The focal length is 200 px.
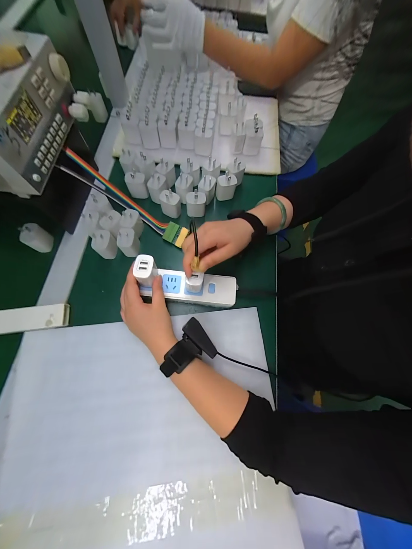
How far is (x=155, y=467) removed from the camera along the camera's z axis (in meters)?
0.294

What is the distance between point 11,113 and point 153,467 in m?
0.523

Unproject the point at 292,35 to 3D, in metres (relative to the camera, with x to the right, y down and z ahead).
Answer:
(0.230, -0.630, 0.517)

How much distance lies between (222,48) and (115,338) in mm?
846

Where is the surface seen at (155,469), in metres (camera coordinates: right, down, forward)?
(-0.075, 0.292, 0.294)

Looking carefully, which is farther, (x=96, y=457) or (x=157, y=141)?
(x=157, y=141)

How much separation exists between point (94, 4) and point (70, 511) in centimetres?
86.2

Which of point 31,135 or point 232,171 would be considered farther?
point 232,171

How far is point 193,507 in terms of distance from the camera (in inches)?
10.93

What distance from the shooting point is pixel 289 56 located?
0.575 meters

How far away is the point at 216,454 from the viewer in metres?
0.300

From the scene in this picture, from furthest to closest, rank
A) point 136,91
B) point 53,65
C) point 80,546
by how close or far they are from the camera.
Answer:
1. point 136,91
2. point 53,65
3. point 80,546

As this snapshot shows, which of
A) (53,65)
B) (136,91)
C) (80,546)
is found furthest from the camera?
(136,91)

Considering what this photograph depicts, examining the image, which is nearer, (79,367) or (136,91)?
(79,367)

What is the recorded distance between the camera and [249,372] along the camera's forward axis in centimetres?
34.5

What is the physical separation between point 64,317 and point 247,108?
0.627 meters

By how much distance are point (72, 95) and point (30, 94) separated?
0.303 feet

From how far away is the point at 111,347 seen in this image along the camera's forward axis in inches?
13.72

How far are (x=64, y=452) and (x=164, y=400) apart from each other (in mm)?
159

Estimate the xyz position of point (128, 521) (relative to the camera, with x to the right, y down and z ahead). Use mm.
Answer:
(-108, 345, 273)

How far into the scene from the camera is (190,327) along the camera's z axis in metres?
0.330

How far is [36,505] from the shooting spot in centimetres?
27.3

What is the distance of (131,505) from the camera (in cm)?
27.7
